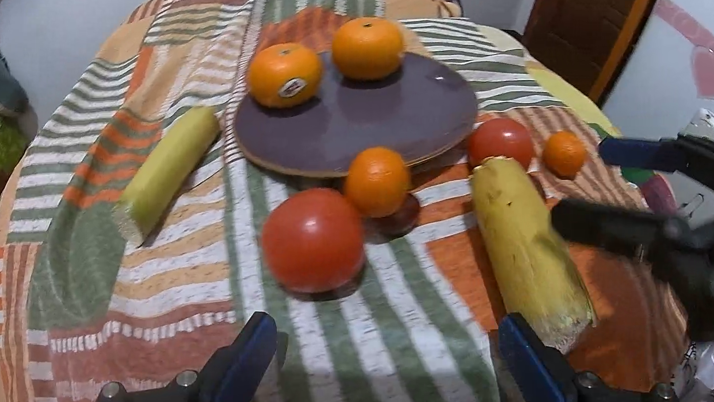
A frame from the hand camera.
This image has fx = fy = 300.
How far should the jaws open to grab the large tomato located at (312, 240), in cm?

The large tomato located at (312, 240): about 4.7 centimeters.

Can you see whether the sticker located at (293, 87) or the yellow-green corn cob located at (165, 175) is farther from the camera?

The sticker is deeper.

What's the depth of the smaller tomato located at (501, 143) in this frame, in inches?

Depth: 6.8 inches.

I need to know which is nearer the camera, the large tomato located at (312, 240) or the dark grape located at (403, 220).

The large tomato is closer to the camera.

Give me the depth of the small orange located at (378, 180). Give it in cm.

13.7 centimeters from the camera.

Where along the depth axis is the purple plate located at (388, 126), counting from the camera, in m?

Approximately 0.220 meters.

